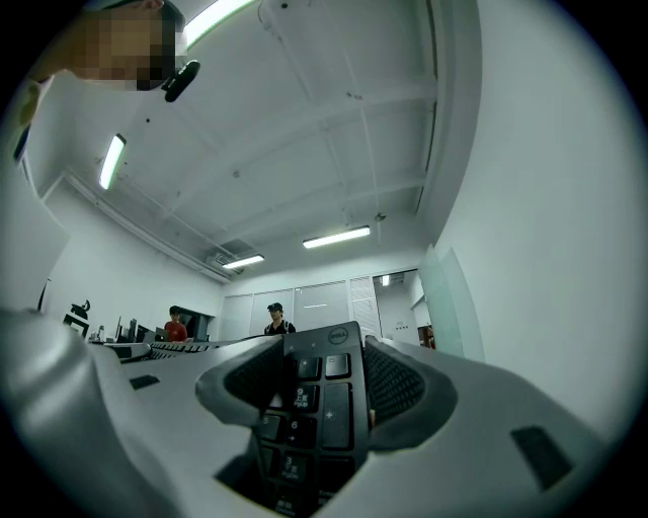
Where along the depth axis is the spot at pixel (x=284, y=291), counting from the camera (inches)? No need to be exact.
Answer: Roughly 132 in.
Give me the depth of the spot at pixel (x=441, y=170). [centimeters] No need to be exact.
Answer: Roughly 169 cm.
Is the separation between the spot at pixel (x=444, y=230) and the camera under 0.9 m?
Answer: Nope.
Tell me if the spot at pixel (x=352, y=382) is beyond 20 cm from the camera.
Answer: Nope.
